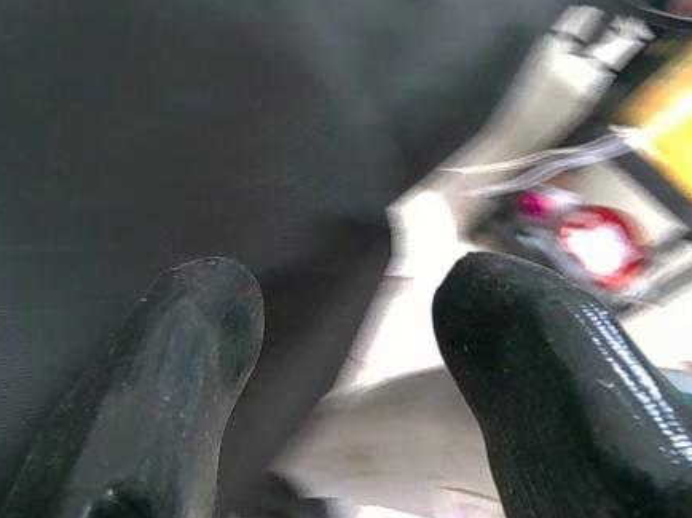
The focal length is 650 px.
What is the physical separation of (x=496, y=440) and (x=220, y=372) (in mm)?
36

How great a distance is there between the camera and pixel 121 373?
0.214 ft

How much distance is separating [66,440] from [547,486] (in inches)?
1.93

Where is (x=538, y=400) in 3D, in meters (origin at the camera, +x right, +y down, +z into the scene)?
(0.020, 0.015, 0.072)

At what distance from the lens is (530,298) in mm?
79

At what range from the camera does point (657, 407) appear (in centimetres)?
6.4

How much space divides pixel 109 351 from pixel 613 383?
0.052m

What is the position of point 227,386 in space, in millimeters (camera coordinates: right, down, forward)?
(-15, 16, 83)

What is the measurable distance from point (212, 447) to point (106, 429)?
0.017 meters

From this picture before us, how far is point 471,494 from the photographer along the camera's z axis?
0.367 metres

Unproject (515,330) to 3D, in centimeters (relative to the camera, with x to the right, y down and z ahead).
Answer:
(2.0, 0.8, 7.8)

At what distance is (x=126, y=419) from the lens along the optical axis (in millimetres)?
61

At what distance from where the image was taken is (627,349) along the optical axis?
2.78 inches

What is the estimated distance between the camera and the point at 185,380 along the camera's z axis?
0.222ft

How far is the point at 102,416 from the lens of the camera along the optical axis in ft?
0.199

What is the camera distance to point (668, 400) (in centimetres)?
6.6
